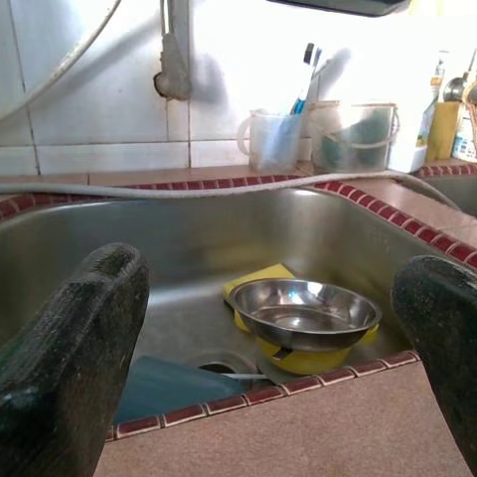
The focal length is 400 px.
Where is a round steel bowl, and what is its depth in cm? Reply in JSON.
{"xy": [303, 315], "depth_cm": 42.5}
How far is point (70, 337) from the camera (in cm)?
6.3
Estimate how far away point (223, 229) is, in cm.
51.0
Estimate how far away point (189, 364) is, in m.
0.44
